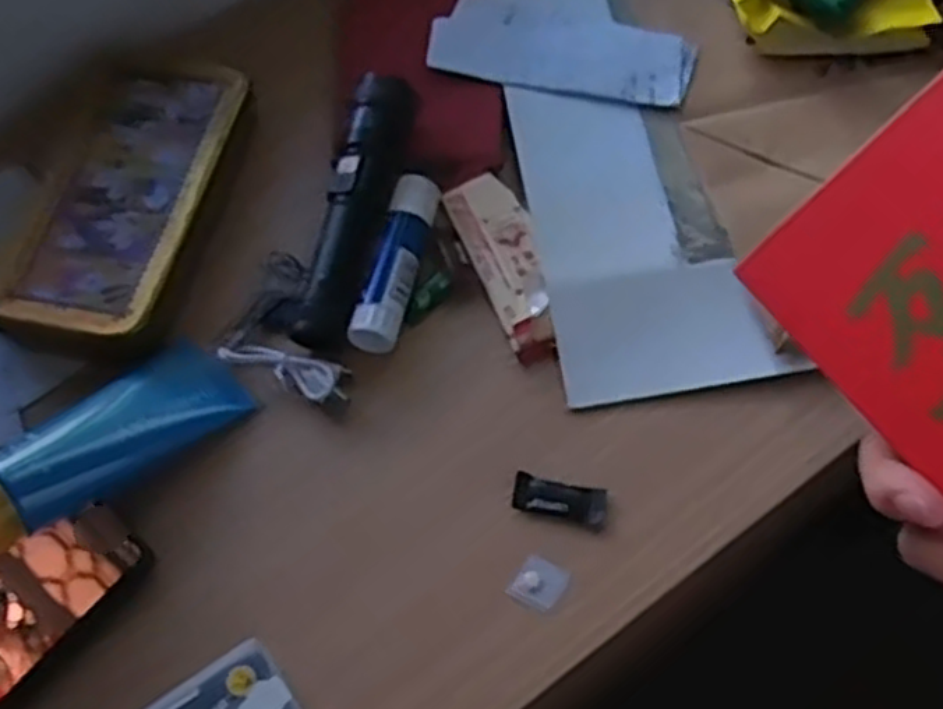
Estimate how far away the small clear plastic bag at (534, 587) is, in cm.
43.5
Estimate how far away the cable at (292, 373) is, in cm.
48.5
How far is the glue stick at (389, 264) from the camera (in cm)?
50.4
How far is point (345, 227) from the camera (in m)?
0.494
